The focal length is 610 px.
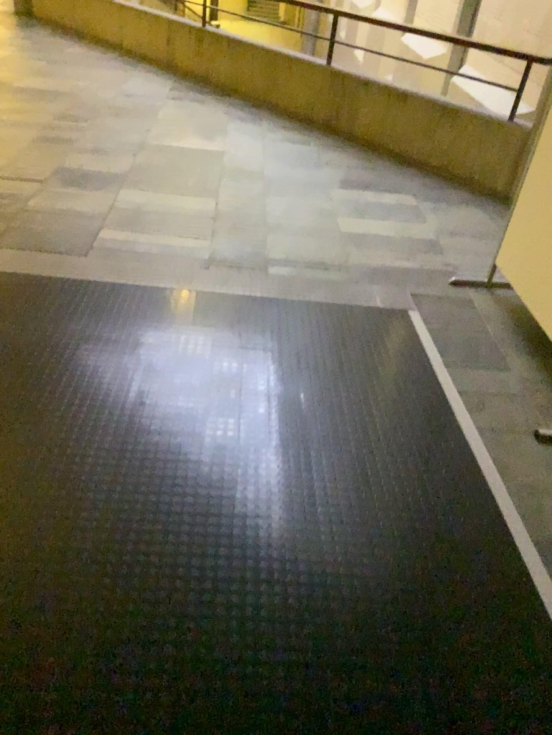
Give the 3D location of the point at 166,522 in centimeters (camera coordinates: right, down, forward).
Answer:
(-29, 44, 167)

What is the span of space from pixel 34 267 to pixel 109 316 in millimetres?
598

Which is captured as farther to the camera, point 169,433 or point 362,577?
point 169,433

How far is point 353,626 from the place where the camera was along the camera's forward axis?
1460mm

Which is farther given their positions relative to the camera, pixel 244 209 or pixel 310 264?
pixel 244 209

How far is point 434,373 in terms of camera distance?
2502 mm

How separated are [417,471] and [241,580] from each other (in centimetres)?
72

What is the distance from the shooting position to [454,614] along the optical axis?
1521 millimetres

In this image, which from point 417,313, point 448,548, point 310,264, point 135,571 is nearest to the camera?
point 135,571

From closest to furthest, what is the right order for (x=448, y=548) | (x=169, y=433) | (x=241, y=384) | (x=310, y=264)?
(x=448, y=548)
(x=169, y=433)
(x=241, y=384)
(x=310, y=264)

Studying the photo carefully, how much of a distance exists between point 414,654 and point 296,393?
1.05 meters

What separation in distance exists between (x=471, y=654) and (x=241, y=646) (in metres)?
0.53

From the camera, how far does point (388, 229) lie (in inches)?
152

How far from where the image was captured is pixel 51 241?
10.4 feet

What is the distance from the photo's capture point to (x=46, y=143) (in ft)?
14.5

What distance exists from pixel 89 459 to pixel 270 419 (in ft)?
2.01

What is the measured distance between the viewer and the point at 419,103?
482 centimetres

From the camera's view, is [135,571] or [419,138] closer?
[135,571]

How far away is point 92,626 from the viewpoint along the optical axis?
1379 millimetres

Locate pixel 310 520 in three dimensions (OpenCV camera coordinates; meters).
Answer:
(0.10, 0.45, 1.74)

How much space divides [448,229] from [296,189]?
3.48ft

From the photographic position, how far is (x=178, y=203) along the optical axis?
3797mm

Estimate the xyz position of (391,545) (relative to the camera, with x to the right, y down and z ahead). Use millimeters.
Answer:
(321, 514, 1699)
